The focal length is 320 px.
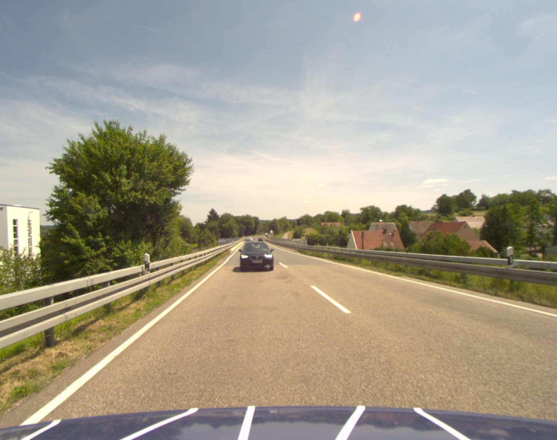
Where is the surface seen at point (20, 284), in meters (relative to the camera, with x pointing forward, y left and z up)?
(15.04, 13.02, -3.22)

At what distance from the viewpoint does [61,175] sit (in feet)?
59.9

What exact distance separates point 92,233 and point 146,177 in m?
4.53

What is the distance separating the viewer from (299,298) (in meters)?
9.18

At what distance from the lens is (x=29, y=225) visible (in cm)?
5819

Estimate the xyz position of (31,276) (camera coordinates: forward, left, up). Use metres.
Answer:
(15.29, 12.56, -2.84)

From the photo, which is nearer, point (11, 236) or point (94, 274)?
point (94, 274)

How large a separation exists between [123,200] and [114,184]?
1350mm

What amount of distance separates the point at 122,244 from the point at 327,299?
1388cm

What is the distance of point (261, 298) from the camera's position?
905cm

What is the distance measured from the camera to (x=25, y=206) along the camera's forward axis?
189 ft

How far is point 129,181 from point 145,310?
14.8 metres

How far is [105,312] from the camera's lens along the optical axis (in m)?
6.38

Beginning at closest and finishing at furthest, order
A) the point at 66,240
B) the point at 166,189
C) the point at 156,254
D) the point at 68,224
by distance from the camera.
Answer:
the point at 66,240 → the point at 68,224 → the point at 166,189 → the point at 156,254

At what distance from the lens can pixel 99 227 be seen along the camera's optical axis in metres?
17.2

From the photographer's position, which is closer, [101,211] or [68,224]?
[68,224]

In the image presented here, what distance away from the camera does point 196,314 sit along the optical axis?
7.26m

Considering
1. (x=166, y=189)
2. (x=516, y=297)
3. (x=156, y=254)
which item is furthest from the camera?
(x=156, y=254)

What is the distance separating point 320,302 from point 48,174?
19110mm

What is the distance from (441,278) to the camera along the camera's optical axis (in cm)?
1253

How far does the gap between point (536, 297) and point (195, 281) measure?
35.6 ft

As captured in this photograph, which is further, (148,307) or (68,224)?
(68,224)

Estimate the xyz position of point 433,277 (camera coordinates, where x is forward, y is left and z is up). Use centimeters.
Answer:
(1283, -586, -225)
